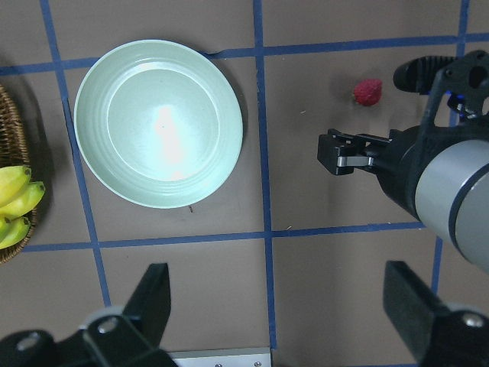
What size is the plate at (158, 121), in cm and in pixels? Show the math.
True span: about 19.6 cm
Edges: (158, 40), (158, 207)
Span in the image = 207 - 40 = 167 px
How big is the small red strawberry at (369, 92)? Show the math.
True span: about 3.1 cm
Edges: (353, 92), (380, 92)
Span in the image = 380 - 353 = 27 px
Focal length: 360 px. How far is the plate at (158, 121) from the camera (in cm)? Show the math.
Distance = focal length * true span / span in the image = 360 * 19.6 / 167 = 42.3 cm
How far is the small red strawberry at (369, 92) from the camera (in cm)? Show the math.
Distance = focal length * true span / span in the image = 360 * 3.1 / 27 = 41.3 cm
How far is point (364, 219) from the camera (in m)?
0.486
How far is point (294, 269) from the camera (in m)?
0.508
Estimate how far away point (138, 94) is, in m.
0.424
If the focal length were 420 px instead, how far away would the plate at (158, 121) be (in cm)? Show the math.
Distance = focal length * true span / span in the image = 420 * 19.6 / 167 = 49.3 cm
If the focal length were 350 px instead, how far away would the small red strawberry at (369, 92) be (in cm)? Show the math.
Distance = focal length * true span / span in the image = 350 * 3.1 / 27 = 40.2 cm
